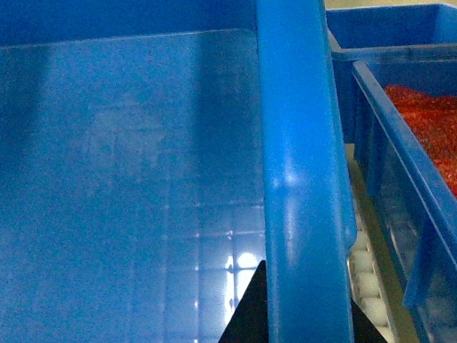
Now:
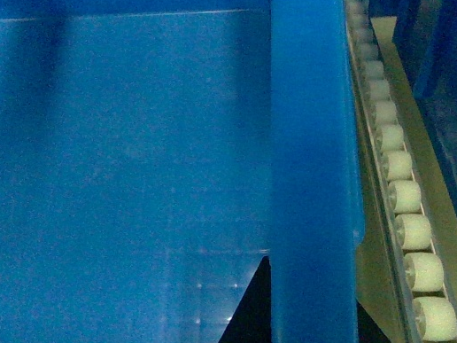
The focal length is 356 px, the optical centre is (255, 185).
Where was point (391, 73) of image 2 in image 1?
[357, 180]
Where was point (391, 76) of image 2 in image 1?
[356, 182]
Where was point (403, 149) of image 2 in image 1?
[364, 230]
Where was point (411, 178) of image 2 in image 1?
[369, 250]
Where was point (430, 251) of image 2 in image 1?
[385, 300]
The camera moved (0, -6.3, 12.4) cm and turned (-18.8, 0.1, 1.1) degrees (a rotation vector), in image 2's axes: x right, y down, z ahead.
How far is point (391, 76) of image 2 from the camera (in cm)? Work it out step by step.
In image 1: (356, 182)
Lens distortion: small
With the camera's turn undone = (356, 182) rotated by (18.8, -0.1, -1.1) degrees = (360, 58)
Parallax in x = 360 − 391 = -31 px
Pixels from centre = 360 − 255 = 105 px
Depth = (focal length × move right − pixels from centre × move ahead) ÷ parallax = (356 × 0 − 105 × 12.4) ÷ (-31) = (0 − 1302) ÷ (-31) = -1302 ÷ (-31) = 42.0 cm
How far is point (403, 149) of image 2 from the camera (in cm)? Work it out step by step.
In image 1: (364, 230)
Lens distortion: small
With the camera's turn undone = (364, 230) rotated by (18.8, -0.1, -1.1) degrees = (365, 110)
Parallax in y = 110 − 149 = -39 px
Pixels from centre = 110 − 185 = -75 px
Depth = (focal length × move down − pixels from centre × move ahead) ÷ parallax = (356 × (-6.3) − (-75) × 12.4) ÷ (-39) = (-2242.8 − (-930)) ÷ (-39) = -1312.8 ÷ (-39) = 33.7 cm
